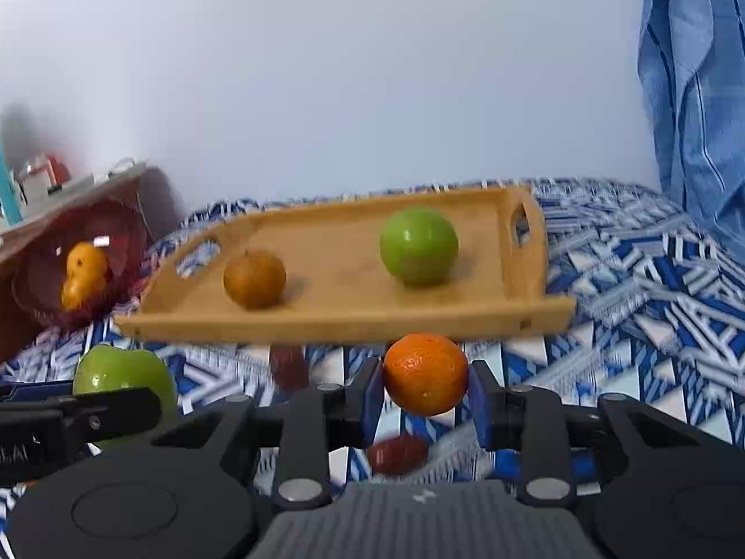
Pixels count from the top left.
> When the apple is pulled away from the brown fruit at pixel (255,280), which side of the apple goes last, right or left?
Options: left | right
left
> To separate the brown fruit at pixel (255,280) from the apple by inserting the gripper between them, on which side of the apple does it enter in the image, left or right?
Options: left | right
left
